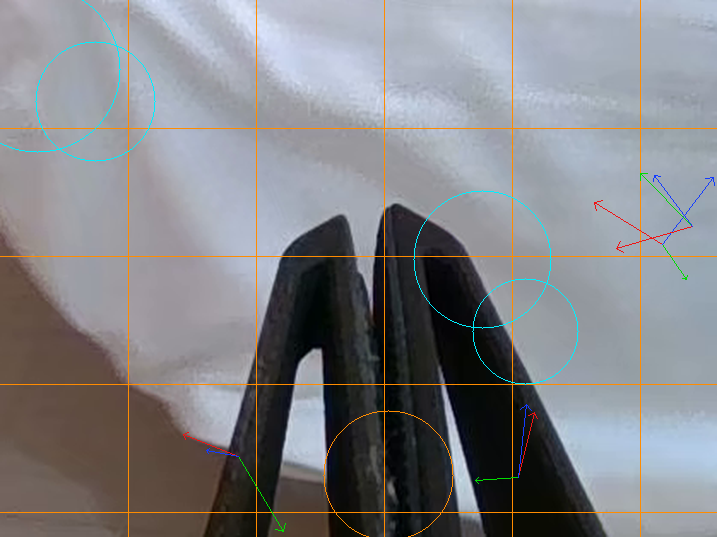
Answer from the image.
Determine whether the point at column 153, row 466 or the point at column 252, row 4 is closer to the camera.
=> the point at column 252, row 4
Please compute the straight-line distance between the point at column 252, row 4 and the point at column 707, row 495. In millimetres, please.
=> 297 mm
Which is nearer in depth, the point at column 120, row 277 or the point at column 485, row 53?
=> the point at column 485, row 53
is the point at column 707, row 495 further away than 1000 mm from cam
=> no
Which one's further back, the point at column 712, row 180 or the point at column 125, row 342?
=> the point at column 125, row 342
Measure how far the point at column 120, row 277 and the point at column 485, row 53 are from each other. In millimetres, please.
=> 204 mm
